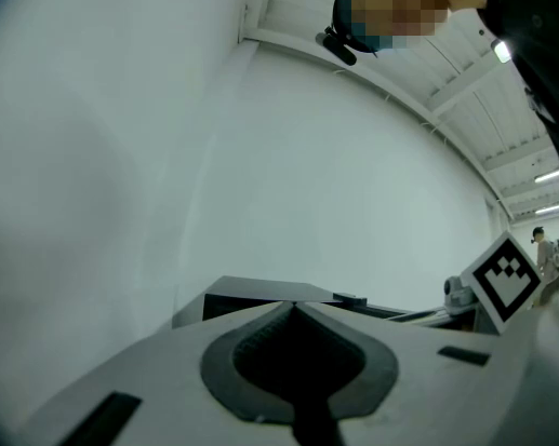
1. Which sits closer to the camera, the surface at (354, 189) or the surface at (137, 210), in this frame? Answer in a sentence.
That would be the surface at (137, 210).
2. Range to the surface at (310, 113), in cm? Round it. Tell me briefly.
86 centimeters.
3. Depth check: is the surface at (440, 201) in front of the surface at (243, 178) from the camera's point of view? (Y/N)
N
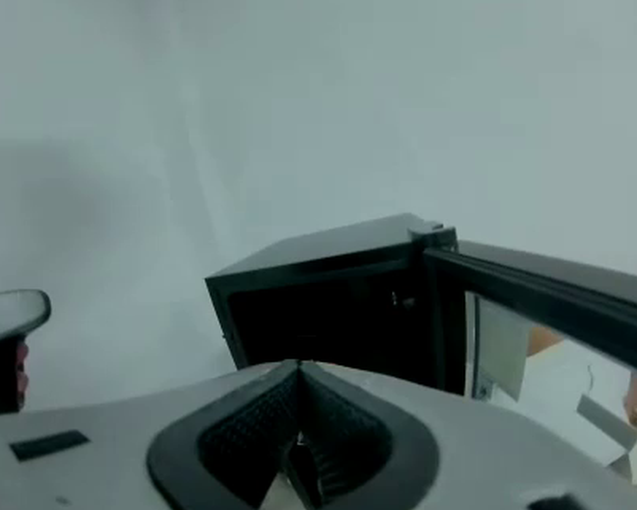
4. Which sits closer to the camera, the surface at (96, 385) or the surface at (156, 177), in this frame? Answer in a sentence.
That would be the surface at (96, 385).
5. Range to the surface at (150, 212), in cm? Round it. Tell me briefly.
63 centimeters.
